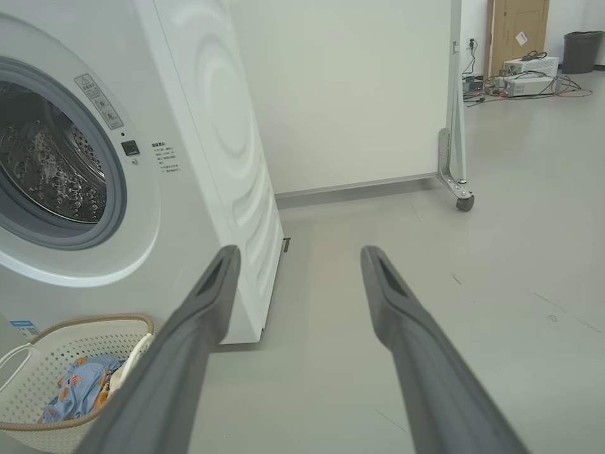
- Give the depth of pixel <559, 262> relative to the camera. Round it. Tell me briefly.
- Pixel <559, 262> sits about 29 inches away.
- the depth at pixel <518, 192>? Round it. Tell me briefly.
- That's 40 inches.
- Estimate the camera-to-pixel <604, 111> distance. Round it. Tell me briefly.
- The depth is 60 inches.
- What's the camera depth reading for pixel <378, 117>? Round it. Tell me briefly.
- Its depth is about 39 inches.
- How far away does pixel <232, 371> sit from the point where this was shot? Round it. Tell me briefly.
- About 24 inches from the camera.
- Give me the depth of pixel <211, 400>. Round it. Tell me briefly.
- The camera is 22 inches from pixel <211, 400>.
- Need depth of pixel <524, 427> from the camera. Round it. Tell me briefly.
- It's 18 inches away.
